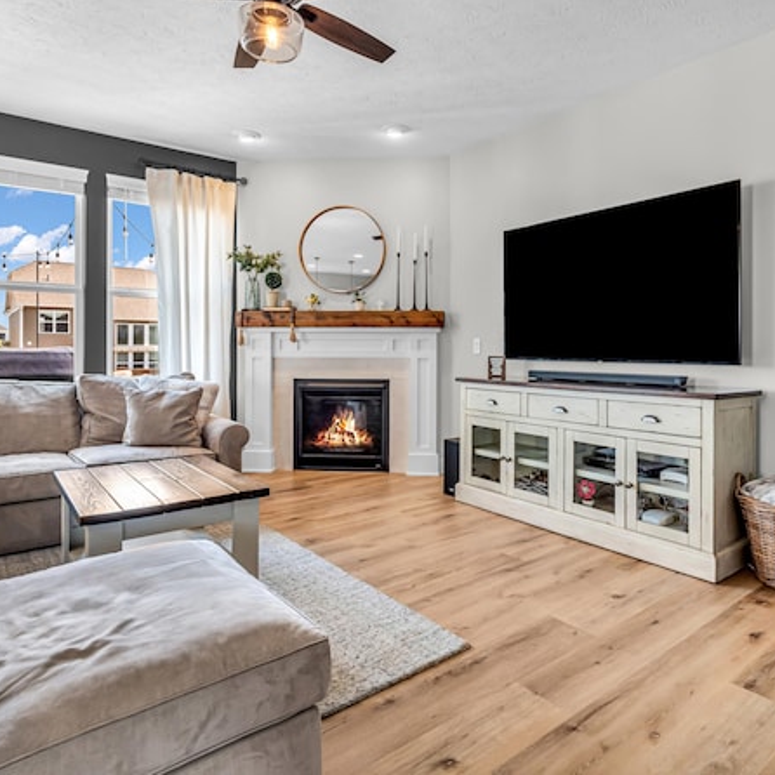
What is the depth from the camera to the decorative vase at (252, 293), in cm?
491.4
